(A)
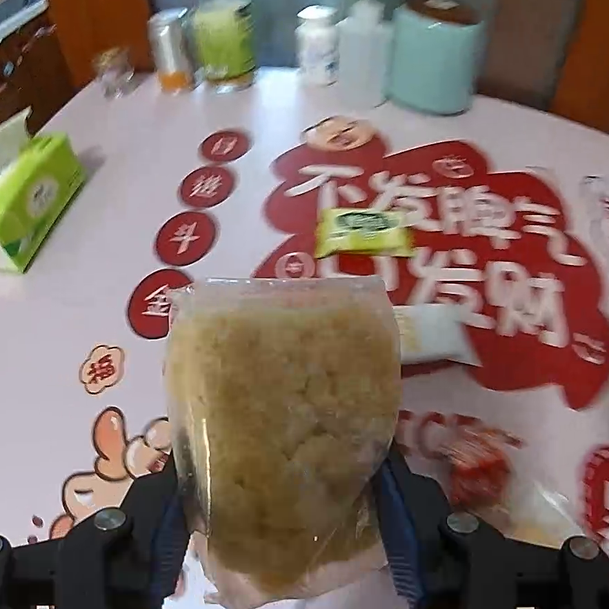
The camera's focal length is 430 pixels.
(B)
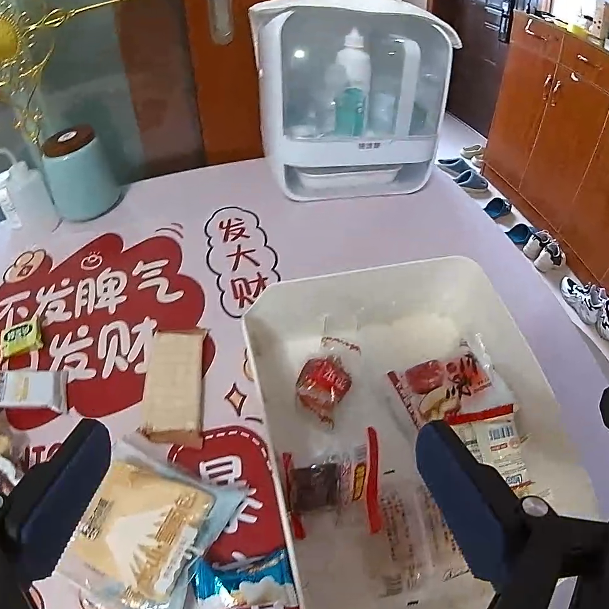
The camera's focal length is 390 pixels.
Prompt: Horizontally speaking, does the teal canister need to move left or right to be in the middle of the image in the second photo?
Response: Right.

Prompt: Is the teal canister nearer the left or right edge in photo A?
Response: Right.

